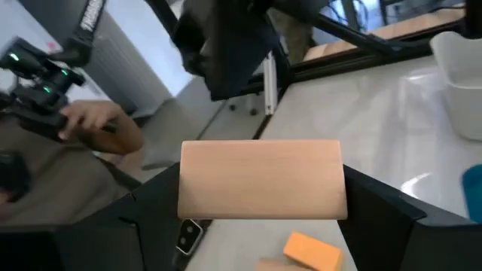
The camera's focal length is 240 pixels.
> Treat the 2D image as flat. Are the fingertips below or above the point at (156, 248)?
above
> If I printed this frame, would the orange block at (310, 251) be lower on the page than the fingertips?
yes
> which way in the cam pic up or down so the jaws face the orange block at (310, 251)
down
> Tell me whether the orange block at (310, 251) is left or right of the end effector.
right
